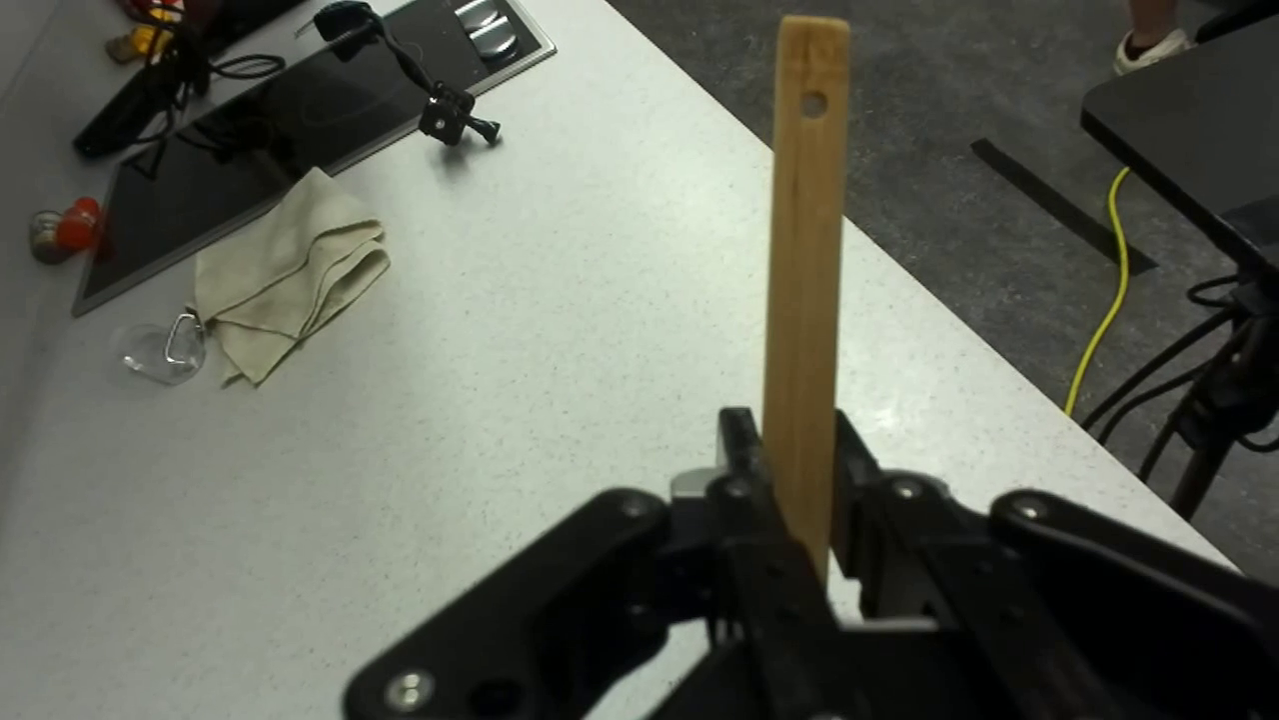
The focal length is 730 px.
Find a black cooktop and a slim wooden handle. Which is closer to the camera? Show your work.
Black cooktop: at (335, 108), depth ≈ 75.4 cm
Slim wooden handle: at (810, 113), depth ≈ 14.2 cm
Comparison: 14.2 < 75.4
Closer: slim wooden handle
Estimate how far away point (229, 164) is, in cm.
75.9
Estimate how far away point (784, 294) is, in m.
0.142
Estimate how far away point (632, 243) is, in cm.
46.9
